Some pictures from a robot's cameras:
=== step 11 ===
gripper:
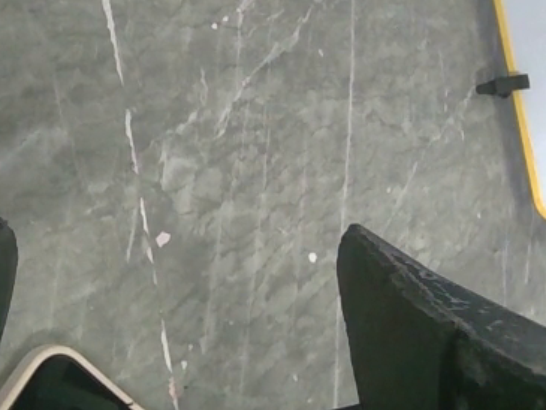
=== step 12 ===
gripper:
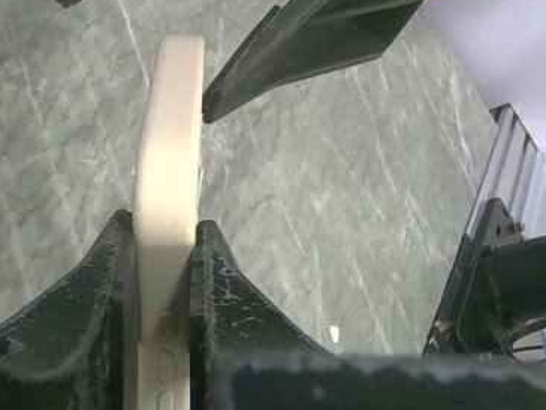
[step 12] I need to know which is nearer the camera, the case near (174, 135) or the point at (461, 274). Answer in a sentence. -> The case near (174, 135) is the nearer one.
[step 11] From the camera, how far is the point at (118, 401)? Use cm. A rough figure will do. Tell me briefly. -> 27 centimetres.
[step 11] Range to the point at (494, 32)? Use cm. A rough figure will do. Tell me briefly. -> 62 centimetres from the camera.
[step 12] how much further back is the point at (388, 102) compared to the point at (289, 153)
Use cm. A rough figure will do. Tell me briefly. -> Estimated 13 centimetres.
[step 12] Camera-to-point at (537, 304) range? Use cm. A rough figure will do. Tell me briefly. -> 53 centimetres or so.
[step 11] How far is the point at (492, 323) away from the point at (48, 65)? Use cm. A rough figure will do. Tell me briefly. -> About 23 centimetres apart.
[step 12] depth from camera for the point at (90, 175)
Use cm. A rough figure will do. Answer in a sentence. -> I'd estimate 30 centimetres.
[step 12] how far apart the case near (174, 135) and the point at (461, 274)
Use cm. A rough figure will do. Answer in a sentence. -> My estimate is 46 centimetres.
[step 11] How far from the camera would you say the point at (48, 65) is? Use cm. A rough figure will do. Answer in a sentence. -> I'd say 27 centimetres.
